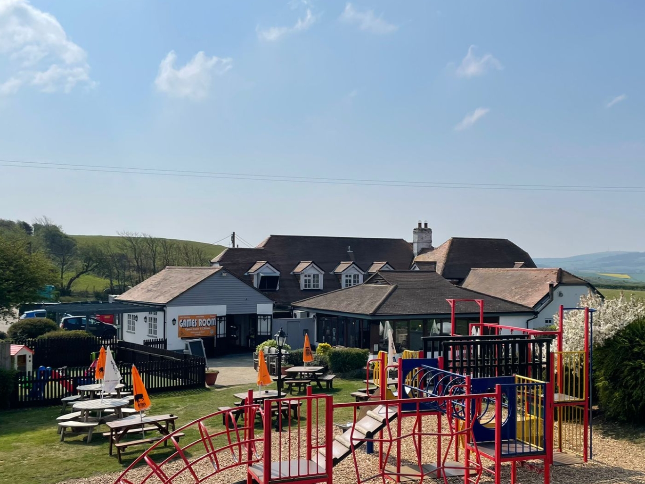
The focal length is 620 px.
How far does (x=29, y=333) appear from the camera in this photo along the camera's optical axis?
3425 centimetres

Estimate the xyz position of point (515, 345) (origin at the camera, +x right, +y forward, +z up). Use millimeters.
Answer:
(3810, 11906, -2034)

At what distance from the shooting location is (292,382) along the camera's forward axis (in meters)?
20.7

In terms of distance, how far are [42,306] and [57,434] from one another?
15.5 metres

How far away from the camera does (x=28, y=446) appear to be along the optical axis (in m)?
14.2

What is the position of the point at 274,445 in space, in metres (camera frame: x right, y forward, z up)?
(-1.02, 13.14, -4.37)

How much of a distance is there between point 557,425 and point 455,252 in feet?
101

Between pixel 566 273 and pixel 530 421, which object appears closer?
pixel 530 421

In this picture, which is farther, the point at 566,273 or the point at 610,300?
the point at 566,273

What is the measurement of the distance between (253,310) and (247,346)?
2.05 meters

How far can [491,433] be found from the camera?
30.5 feet

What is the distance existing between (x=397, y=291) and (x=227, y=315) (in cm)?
1010

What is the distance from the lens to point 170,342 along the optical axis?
106 ft

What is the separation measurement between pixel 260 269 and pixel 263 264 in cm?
44

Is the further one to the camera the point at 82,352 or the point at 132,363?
the point at 82,352

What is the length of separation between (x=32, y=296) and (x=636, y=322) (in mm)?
21710

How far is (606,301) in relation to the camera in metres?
15.5

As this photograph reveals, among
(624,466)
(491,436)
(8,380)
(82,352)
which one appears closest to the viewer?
(491,436)

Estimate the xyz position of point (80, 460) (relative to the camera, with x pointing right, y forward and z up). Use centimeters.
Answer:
(-505, 1298, -457)

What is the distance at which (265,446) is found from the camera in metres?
6.43

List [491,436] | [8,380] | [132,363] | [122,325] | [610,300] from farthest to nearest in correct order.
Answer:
[122,325] → [132,363] → [8,380] → [610,300] → [491,436]

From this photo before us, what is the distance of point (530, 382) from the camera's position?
938 cm

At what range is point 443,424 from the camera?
576 inches
